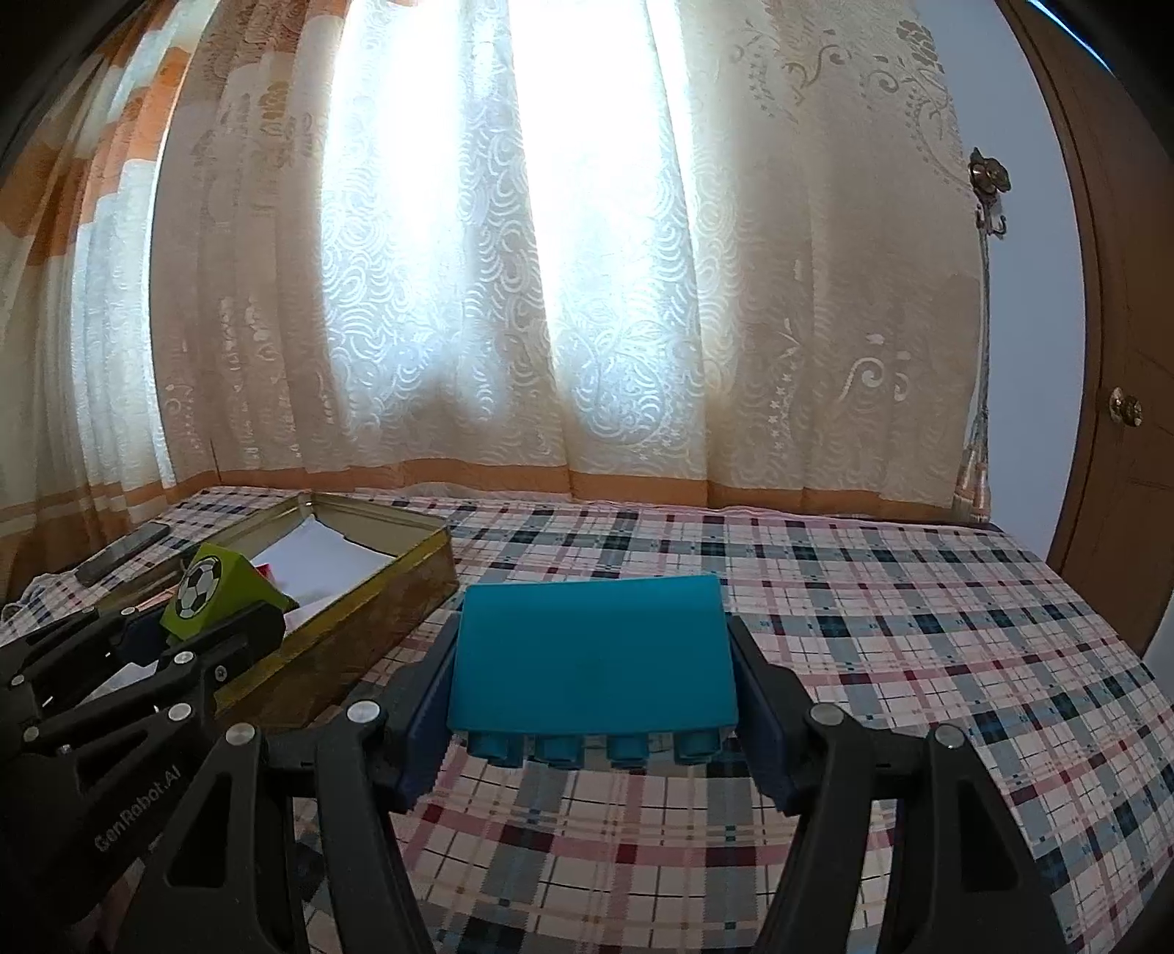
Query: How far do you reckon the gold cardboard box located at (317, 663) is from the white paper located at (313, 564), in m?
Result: I'd say 0.161 m.
